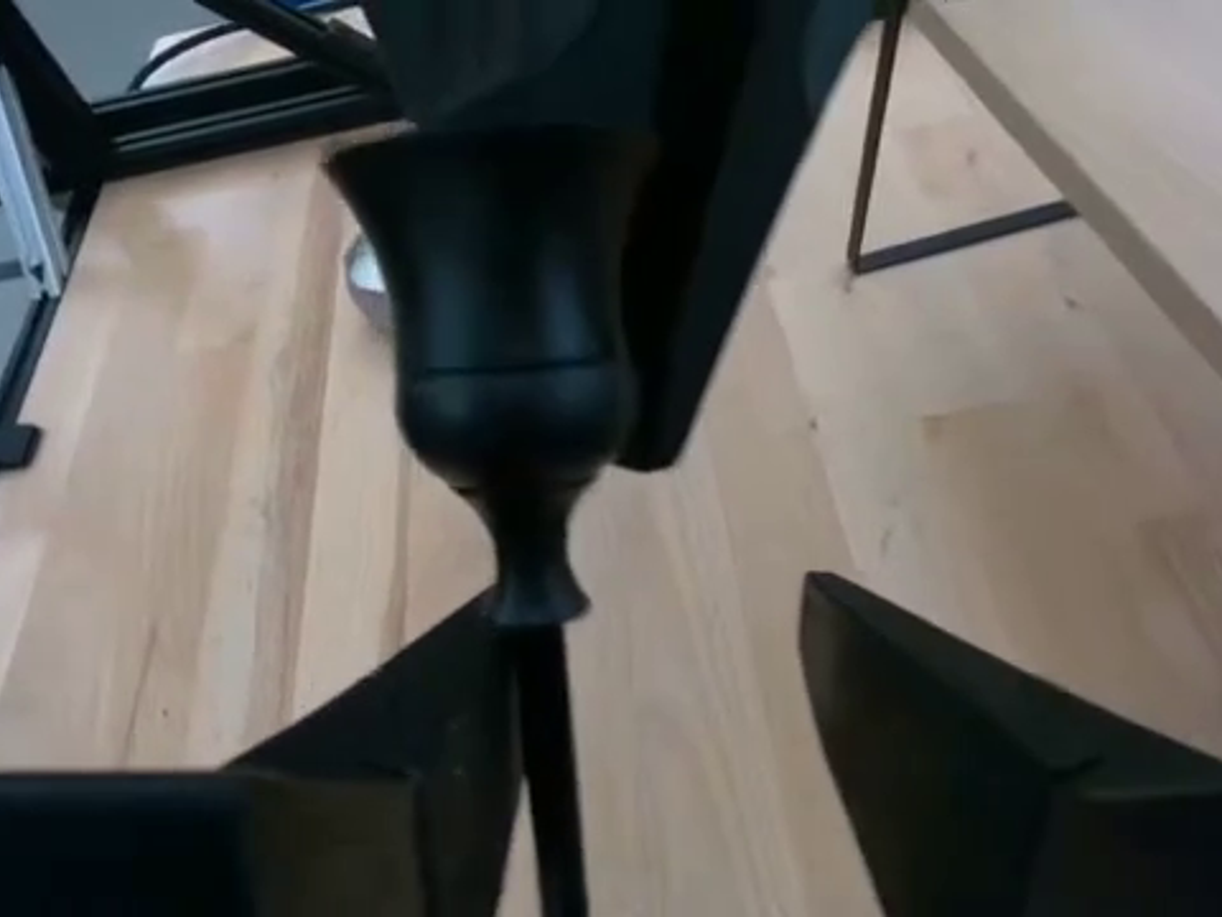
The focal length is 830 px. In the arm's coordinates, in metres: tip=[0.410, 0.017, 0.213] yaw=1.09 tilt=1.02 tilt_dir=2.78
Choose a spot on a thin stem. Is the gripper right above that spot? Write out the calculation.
Thin stem: at (538, 739)
Where the gripper would land: (664, 600)
Offset right in the image ~ -0.013 m
Offset up in the image ~ -0.021 m
Image right, in the arm's axes = (cos(yaw), sin(yaw)) = (cos(1.09), sin(1.09)) = (0.462, 0.887)
Image up, in the arm's axes = (-sin(yaw), cos(yaw)) = (-0.887, 0.462)
Move = offset right * image right + offset up * image up = -0.013 * (0.462, 0.887) + (-0.021) * (-0.887, 0.462) = (0.013, -0.021) m
New position = tip + move = (0.410, 0.017) + (0.013, -0.021) = (0.423, -0.004) m
Length of the move = sqrt(0.013**2 + (-0.021)**2) = 0.025 m
Lined up (within 0.02 m)? 0.025 >= 0.02, so no
